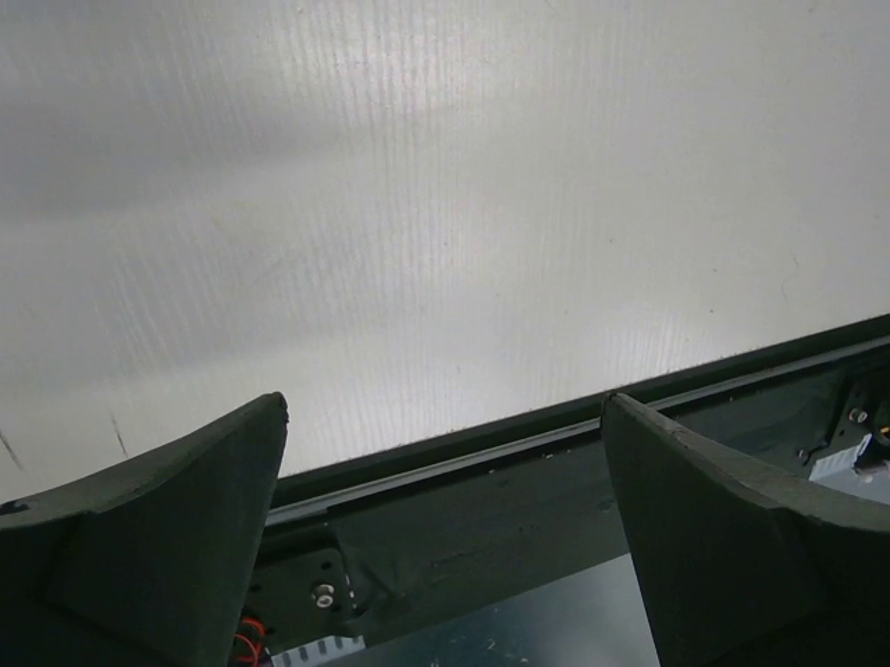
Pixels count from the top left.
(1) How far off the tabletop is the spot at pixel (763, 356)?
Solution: 0.0 in
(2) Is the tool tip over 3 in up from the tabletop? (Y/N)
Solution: Y
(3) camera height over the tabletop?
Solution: 9.1 in
